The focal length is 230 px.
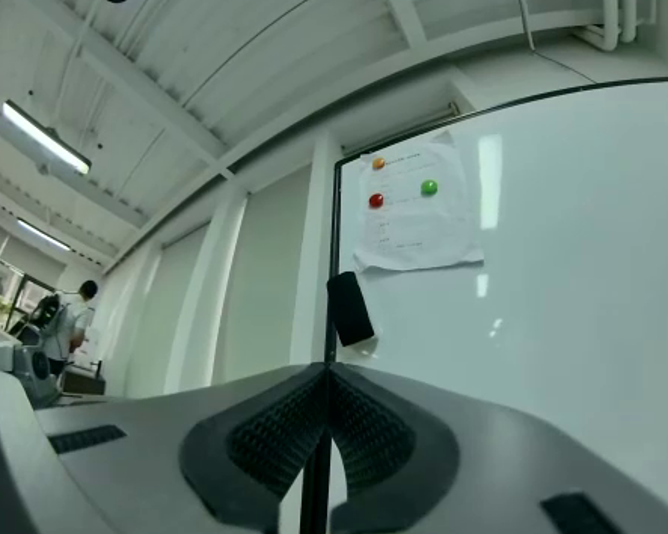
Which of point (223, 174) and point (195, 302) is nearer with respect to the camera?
point (195, 302)

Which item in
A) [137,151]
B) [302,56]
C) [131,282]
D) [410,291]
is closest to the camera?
[410,291]

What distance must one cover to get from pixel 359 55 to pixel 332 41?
0.197m

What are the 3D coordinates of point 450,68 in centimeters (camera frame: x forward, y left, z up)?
(98.4, -71.0, 116.3)

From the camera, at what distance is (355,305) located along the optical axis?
1.071 feet

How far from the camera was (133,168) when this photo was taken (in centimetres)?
188.3

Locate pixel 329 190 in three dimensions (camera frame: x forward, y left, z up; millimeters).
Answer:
(1088, 22, 378)

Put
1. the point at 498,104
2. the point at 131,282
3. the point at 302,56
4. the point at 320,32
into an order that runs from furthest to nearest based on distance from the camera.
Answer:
the point at 131,282 → the point at 302,56 → the point at 320,32 → the point at 498,104

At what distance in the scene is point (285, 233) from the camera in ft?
4.678

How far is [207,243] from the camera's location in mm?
1565

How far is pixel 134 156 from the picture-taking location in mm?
1744

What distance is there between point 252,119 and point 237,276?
1.263m

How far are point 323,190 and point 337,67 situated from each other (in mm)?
976

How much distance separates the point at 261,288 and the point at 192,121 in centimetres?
153.9

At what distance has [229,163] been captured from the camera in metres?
1.714

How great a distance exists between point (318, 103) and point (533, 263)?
150.9 cm

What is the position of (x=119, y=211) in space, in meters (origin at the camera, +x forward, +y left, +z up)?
(2.384, 2.986, 0.703)

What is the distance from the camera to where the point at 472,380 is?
242 millimetres

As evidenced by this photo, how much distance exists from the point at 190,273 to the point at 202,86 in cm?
163.2

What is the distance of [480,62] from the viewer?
92.0 cm

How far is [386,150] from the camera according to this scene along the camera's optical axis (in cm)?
48.3

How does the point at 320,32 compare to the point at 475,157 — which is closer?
the point at 475,157

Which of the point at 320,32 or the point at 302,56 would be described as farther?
the point at 302,56
